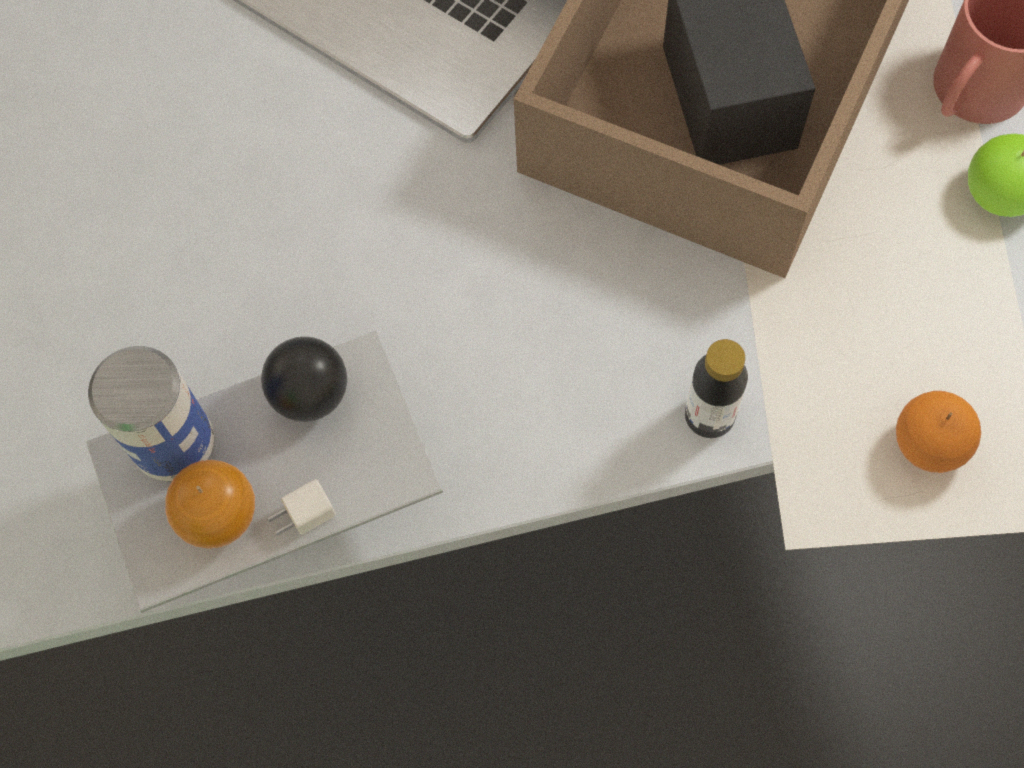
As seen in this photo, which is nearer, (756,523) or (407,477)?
(407,477)

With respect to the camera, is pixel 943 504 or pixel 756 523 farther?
pixel 756 523

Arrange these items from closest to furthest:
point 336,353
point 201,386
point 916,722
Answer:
point 336,353 → point 201,386 → point 916,722

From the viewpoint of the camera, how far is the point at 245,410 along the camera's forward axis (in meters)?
1.162

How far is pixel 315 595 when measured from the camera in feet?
6.278

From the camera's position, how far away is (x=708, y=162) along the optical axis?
3.887 feet

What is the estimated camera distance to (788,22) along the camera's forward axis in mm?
1255

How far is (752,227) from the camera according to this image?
122.4 cm

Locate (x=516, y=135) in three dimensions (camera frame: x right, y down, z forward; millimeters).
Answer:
(4, -216, 1265)

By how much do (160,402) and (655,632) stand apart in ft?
3.286

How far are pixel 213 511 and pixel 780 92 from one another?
1.913ft

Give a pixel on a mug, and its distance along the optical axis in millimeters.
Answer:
(982, 64), 1256 millimeters

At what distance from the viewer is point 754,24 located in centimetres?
125.6

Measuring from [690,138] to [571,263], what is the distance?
0.545ft

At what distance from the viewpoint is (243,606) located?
1911mm

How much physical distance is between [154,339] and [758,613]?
3.099 ft

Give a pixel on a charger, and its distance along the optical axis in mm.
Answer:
(305, 508), 1105 mm

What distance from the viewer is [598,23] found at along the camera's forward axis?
4.389ft

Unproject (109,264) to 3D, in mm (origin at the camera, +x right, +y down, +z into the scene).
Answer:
(-360, -107, 1301)
